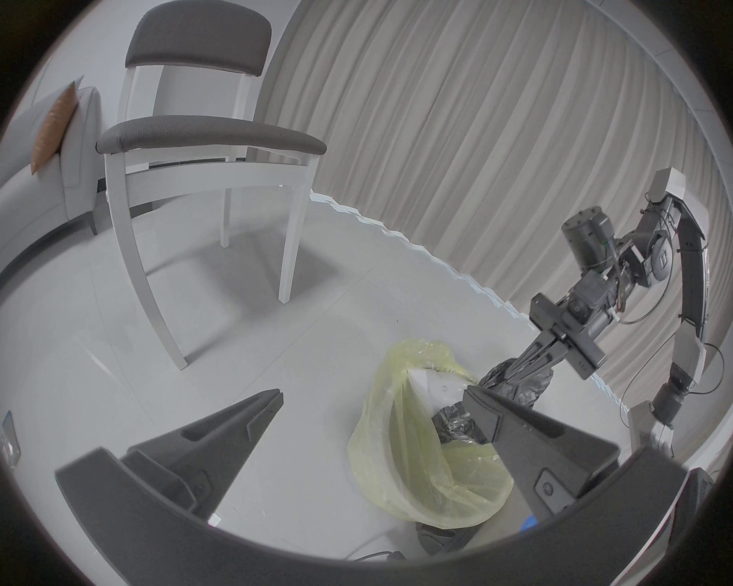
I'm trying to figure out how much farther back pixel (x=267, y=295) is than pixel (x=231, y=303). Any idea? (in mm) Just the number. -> 75
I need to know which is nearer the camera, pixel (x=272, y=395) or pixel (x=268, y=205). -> pixel (x=272, y=395)
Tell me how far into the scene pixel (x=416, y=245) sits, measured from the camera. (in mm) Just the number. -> 1368
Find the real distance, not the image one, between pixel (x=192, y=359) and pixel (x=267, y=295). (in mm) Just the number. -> 284
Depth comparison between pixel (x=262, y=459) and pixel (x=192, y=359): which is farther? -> pixel (x=192, y=359)
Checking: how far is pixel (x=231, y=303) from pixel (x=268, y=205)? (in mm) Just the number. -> 826
